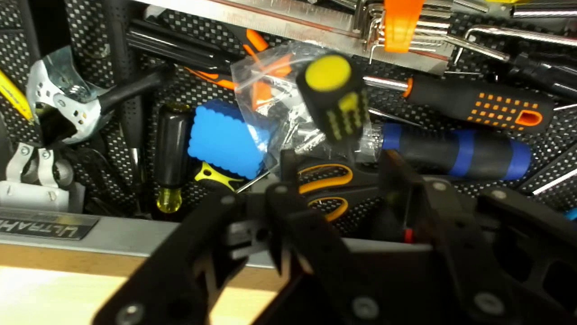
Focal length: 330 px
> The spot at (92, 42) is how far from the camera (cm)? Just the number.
33.1
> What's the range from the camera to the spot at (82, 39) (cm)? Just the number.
33.0
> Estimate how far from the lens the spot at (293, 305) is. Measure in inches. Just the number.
3.1
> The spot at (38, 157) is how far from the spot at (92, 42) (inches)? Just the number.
5.8
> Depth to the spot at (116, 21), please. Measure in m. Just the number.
0.298
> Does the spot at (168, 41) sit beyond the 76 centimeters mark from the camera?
Nope
